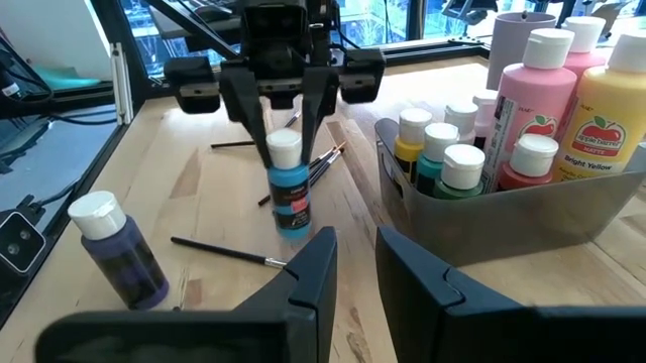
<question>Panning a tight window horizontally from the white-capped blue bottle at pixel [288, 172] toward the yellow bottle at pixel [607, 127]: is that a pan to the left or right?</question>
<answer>right</answer>
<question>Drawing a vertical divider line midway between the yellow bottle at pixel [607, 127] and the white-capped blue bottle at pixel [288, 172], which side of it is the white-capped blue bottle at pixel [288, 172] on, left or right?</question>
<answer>left</answer>
